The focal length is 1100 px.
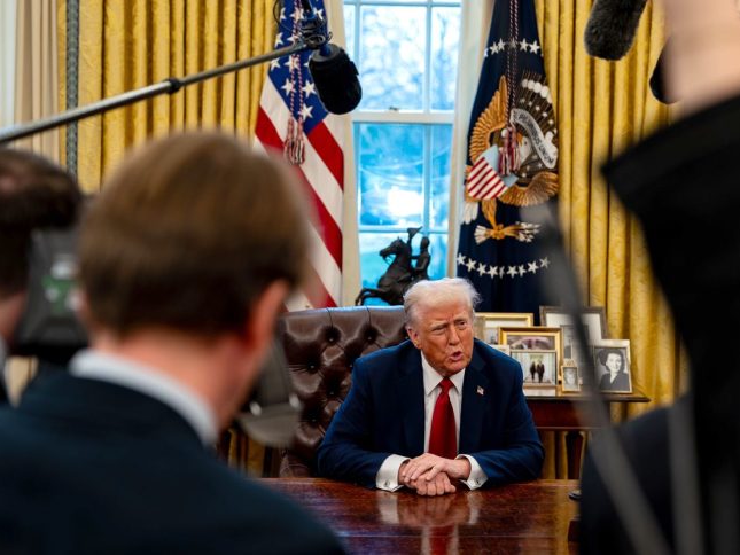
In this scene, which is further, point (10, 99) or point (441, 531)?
point (10, 99)

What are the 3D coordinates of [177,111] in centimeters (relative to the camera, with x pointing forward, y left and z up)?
(502, 88, 76)

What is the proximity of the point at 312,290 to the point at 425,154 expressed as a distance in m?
1.09

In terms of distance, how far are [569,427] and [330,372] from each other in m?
1.00

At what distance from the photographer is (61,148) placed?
5.06 m

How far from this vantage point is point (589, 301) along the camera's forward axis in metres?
5.04

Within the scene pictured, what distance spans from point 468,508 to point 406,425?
83 cm

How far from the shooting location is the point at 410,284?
492cm

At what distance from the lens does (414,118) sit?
5.44m

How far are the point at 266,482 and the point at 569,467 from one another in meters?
1.84

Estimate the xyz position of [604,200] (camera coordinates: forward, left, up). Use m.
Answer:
(5.09, -1.07, 0.36)

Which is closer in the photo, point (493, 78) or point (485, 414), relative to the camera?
point (485, 414)

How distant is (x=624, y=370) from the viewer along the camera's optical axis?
4823 mm

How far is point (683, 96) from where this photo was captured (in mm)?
678

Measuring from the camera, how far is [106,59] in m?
4.99

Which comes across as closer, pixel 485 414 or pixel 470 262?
pixel 485 414

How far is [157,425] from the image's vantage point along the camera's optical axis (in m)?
0.82

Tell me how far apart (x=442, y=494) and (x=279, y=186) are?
246 cm

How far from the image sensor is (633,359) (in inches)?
200

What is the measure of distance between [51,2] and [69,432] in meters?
4.53

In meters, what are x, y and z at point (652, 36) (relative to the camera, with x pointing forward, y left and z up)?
(5.07, -1.29, 1.10)

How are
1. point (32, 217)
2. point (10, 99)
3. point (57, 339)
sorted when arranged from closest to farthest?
1. point (57, 339)
2. point (32, 217)
3. point (10, 99)

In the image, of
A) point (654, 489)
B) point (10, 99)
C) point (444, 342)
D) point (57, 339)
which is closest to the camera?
point (654, 489)
